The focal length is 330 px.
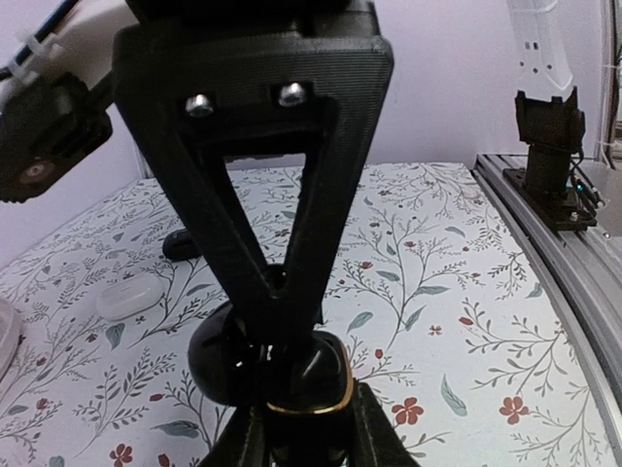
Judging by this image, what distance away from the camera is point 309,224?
7.8 centimetres

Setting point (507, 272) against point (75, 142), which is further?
point (507, 272)

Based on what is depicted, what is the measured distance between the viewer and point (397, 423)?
0.508 feet

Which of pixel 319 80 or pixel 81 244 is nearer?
pixel 319 80

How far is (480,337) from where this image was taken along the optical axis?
0.199 m

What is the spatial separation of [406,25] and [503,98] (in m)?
0.227

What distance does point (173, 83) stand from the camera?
0.062 meters

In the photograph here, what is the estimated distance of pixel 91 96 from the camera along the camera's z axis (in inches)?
3.69

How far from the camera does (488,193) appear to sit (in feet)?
1.504

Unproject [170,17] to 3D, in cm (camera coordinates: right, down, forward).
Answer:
(-3.1, -4.7, 6.0)

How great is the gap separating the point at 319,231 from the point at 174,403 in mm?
173

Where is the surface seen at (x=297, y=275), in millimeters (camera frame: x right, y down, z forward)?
(-2, 12, 81)

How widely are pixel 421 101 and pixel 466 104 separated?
87 millimetres

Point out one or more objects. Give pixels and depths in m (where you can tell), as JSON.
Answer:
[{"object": "black knob", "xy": [186, 244]}, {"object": "charging case", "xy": [335, 374], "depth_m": 0.074}, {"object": "white oval case", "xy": [131, 297], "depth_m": 0.259}]

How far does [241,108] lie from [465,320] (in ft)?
0.711

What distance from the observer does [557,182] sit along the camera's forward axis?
0.338m

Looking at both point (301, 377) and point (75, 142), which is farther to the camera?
point (75, 142)

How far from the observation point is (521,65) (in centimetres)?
29.0
